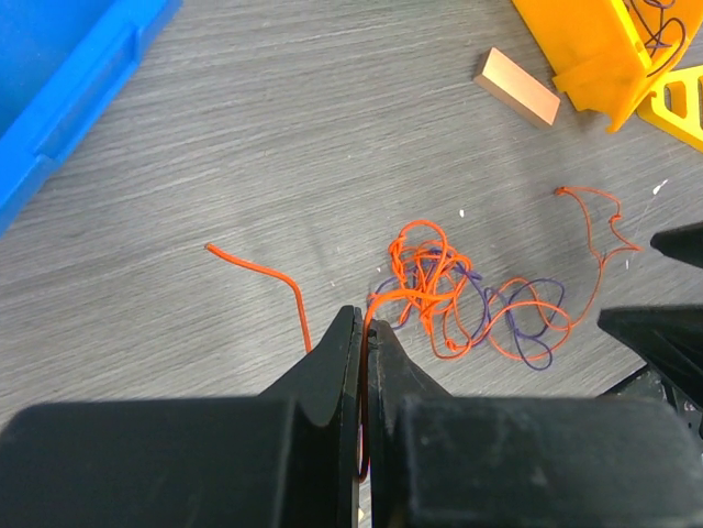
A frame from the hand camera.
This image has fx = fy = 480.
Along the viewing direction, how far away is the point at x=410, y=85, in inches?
13.3 inches
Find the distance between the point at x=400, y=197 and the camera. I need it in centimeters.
33.3 centimeters
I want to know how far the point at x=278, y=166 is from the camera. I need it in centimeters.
30.1 centimeters
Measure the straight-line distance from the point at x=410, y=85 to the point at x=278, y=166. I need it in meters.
0.117 meters
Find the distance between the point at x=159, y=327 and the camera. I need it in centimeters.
27.3 centimeters
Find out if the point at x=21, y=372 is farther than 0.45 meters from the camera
no
